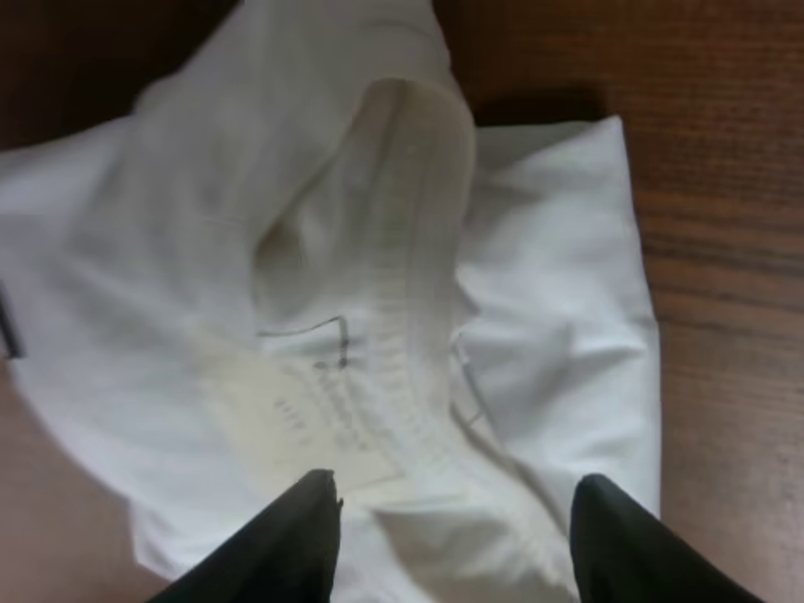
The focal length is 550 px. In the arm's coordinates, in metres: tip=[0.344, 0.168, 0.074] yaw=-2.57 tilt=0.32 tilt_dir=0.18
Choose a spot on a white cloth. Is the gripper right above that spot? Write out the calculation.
White cloth: at (285, 317)
Where the gripper would land: (519, 360)
Gap right in the image ≈ -0.055 m
Gap up in the image ≈ 0.015 m
Image right, in the arm's axes = (cos(yaw), sin(yaw)) = (cos(-2.57), sin(-2.57)) = (-0.841, -0.541)
Image up, in the arm's axes = (-sin(yaw), cos(yaw)) = (0.541, -0.841)
Move = gap right * image right + gap up * image up = -0.055 * (-0.841, -0.541) + 0.015 * (0.541, -0.841) = (0.054, 0.017) m
Target = tip + move = (0.344, 0.168) + (0.054, 0.017) = (0.398, 0.185) m
Length of the move = sqrt(0.054^2 + 0.017^2) = 0.057 m
Lined up (within 0.02 m)? 0.057 >= 0.02, so no
